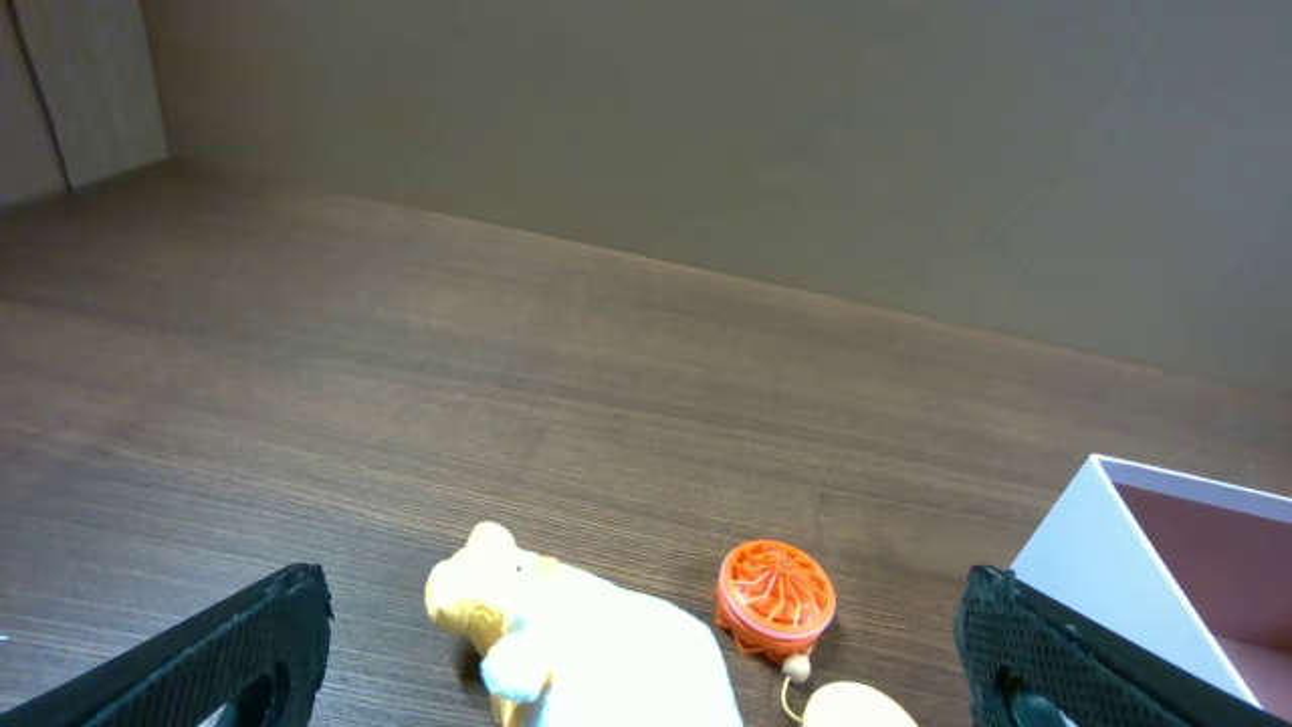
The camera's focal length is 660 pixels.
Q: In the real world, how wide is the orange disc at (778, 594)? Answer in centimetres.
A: It's about 5.1 cm across.
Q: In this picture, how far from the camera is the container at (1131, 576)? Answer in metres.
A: The camera is 0.252 m from the container at (1131, 576).
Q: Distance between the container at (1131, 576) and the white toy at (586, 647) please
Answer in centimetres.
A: I'd say 21.3 cm.
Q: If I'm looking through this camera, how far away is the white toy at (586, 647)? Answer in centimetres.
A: It's roughly 20.1 cm from the lens.
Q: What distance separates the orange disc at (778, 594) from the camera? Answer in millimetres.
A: The orange disc at (778, 594) sits about 286 mm away.
